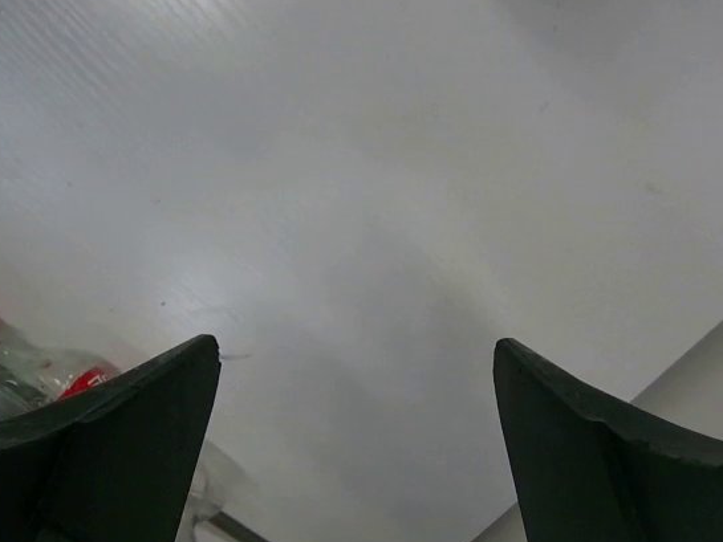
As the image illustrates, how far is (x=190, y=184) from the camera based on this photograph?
0.848 feet

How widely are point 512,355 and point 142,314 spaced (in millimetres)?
211

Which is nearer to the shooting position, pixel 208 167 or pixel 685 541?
pixel 685 541

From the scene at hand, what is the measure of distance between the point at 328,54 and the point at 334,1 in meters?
0.024

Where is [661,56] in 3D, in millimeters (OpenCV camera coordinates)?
(162, -116, 277)

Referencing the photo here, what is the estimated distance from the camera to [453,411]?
321mm

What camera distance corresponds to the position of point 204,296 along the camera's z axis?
0.904 feet

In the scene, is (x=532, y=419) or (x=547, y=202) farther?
(x=547, y=202)

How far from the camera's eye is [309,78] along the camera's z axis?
0.830ft

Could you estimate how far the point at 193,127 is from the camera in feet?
0.824

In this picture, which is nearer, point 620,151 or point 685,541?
point 685,541

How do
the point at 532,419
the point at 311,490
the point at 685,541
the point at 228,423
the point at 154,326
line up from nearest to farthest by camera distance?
the point at 685,541 → the point at 532,419 → the point at 154,326 → the point at 228,423 → the point at 311,490

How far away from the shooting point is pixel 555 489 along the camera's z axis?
0.096m

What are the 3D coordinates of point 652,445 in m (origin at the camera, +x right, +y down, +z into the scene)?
(0.041, 0.025, 0.071)

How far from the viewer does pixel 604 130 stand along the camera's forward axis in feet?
0.931

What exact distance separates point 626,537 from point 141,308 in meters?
0.254

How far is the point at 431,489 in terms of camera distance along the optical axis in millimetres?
336

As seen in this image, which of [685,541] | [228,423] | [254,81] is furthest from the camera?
[228,423]

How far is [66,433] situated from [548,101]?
0.269 meters

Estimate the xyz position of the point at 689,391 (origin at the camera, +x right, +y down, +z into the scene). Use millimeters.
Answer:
(219, 81, 338)

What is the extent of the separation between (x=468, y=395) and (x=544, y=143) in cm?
15.5

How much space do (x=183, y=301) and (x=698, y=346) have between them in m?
0.326

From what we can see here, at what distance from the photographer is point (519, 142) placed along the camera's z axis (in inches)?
10.96
